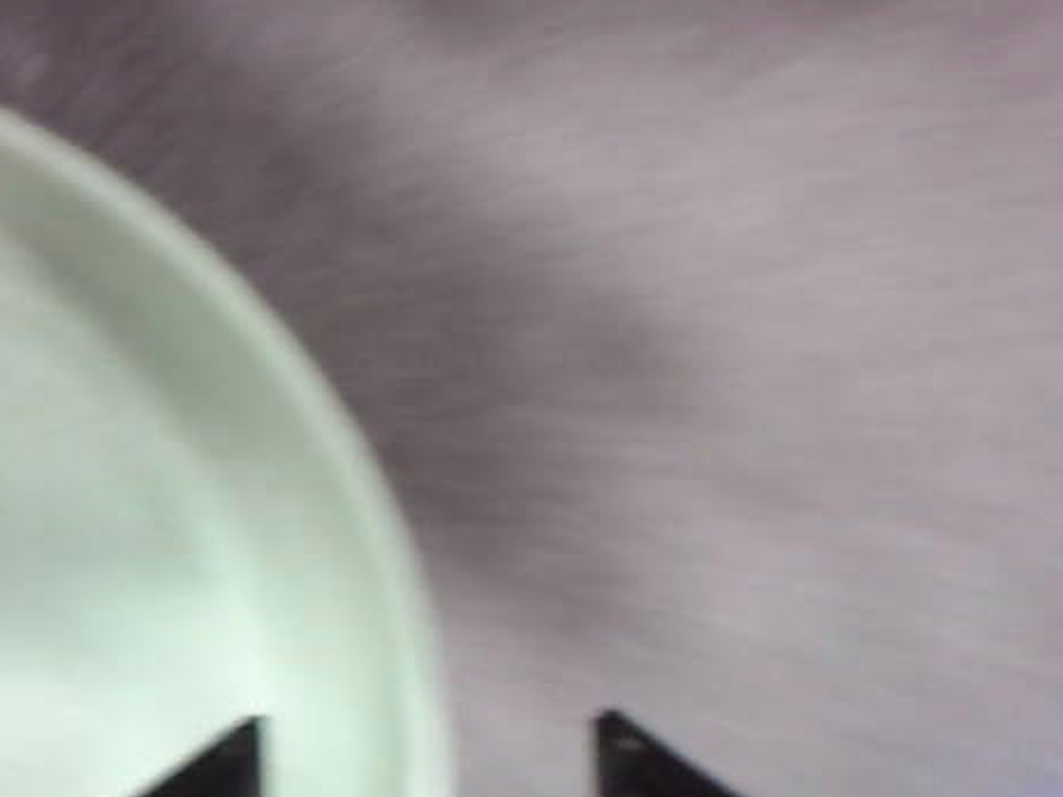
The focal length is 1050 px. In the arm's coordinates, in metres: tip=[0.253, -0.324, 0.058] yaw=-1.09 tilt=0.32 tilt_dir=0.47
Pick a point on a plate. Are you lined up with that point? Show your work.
Plate: at (35, 513)
Spot straight below the gripper: (431, 707)
Gap right in the image ≈ -0.063 m
Gap up in the image ≈ 0.031 m
Image right, in the arm's axes = (cos(yaw), sin(yaw)) = (cos(-1.09), sin(-1.09)) = (0.462, -0.887)
Image up, in the arm's axes = (-sin(yaw), cos(yaw)) = (0.887, 0.462)
Move = gap right × image right + gap up × image up = -0.063 × (0.462, -0.887) + 0.031 × (0.887, 0.462) = (-0.002, 0.070) m
Target = tip + move = (0.253, -0.324) + (-0.002, 0.070) = (0.251, -0.254) m
Length of the move = √((-0.002)² + 0.070²) = 0.070 m
Lined up (within 0.02 m)? 0.070 ≥ 0.02, so no
